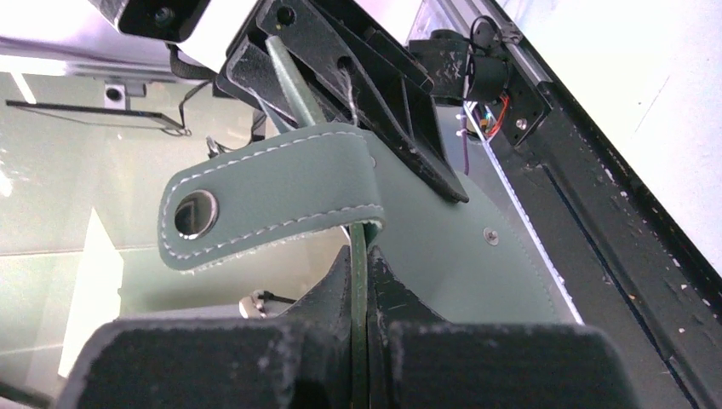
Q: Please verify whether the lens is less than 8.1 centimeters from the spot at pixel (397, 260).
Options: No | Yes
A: No
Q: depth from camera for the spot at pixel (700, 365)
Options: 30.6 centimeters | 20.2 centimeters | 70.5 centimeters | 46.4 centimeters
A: 30.6 centimeters
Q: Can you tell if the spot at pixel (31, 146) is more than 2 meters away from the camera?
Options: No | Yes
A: No
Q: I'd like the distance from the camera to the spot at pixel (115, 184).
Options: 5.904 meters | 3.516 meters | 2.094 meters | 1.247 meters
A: 1.247 meters
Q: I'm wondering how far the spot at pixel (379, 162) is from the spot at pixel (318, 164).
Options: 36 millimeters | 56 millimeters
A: 56 millimeters
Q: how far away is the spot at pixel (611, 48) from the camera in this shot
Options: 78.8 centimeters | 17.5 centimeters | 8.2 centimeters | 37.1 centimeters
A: 37.1 centimeters
